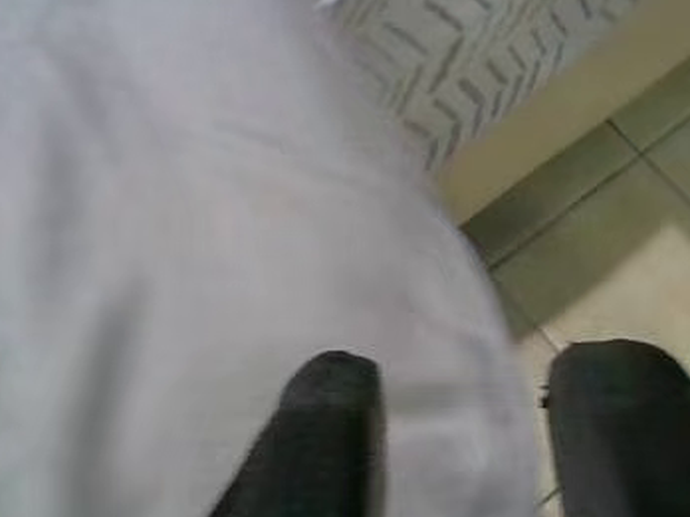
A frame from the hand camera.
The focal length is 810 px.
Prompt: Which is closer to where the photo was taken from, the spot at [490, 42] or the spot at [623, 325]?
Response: The spot at [490, 42] is nearer the lens.

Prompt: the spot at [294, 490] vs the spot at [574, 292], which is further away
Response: Probably the spot at [574, 292].

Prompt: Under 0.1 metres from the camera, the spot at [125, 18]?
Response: No

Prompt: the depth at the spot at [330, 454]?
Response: It's roughly 0.072 metres from the lens.

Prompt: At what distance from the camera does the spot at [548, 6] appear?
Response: Close to 0.393 metres.

